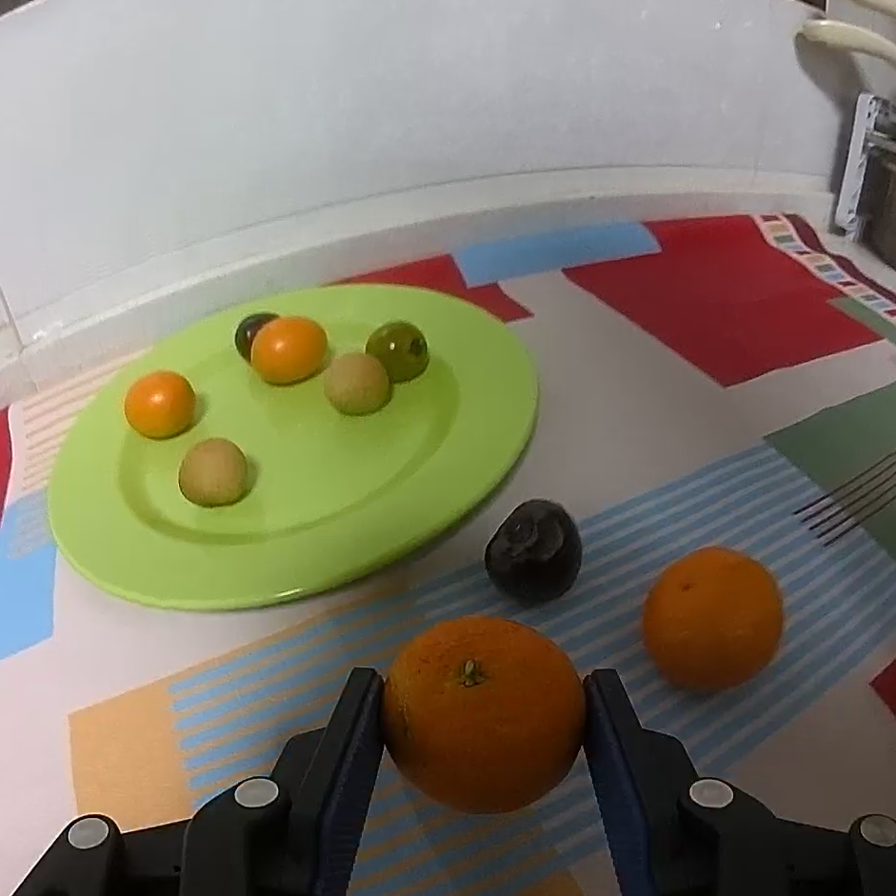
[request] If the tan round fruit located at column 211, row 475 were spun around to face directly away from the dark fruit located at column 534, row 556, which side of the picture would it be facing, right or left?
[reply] Left.
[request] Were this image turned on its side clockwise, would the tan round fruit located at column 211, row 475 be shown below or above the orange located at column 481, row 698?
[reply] Above.
